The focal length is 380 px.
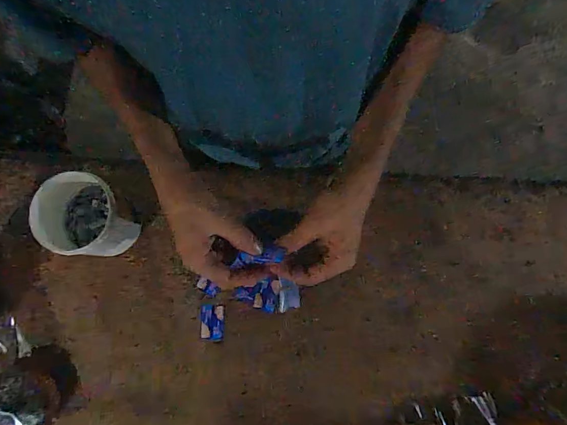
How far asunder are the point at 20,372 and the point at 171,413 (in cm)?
23.1

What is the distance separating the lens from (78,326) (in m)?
0.58

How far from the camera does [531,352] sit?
547 millimetres

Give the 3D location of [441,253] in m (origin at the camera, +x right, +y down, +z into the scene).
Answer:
(0.251, 0.064, 0.629)

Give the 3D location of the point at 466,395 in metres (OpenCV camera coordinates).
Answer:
(0.260, 0.261, 0.570)

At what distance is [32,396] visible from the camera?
1.807ft

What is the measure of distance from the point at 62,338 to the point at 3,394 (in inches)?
3.90

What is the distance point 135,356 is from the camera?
1.930ft

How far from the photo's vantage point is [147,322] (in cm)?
60.7

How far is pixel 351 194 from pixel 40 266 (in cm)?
50.5

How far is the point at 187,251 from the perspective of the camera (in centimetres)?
41.3

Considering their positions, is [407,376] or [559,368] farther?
[407,376]

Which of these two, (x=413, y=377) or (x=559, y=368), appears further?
(x=413, y=377)

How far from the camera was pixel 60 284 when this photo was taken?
0.58 metres

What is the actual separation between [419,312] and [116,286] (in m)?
0.48

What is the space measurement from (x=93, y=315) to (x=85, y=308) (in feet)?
0.05

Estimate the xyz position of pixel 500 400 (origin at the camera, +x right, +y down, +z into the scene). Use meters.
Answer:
(0.299, 0.260, 0.554)

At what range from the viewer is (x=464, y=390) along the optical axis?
573 millimetres

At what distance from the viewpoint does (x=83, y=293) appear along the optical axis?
0.59 meters

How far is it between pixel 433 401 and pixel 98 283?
53.7 cm
